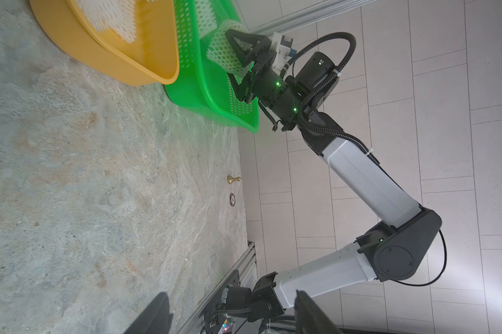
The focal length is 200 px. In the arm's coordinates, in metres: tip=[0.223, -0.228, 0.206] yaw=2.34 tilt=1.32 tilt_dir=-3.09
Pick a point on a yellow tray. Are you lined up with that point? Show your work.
Yellow tray: at (155, 43)
Spot straight below the gripper: (8, 283)
Error right in the image ~ 0.060 m
Error up in the image ~ 0.294 m
Image right, in the arm's axes = (cos(yaw), sin(yaw)) = (cos(2.34), sin(2.34)) = (-0.696, 0.718)
Image up, in the arm's axes = (-sin(yaw), cos(yaw)) = (-0.718, -0.696)
Move = error right * image right + error up * image up = 0.060 * (-0.696, 0.718) + 0.294 * (-0.718, -0.696) = (-0.253, -0.162) m
New position = tip + move = (0.223, -0.228) + (-0.253, -0.162) = (-0.030, -0.390) m
Distance to move = sqrt((-0.253)**2 + (-0.162)**2) = 0.300 m
Lined up (within 0.02 m)? 0.300 >= 0.02, so no
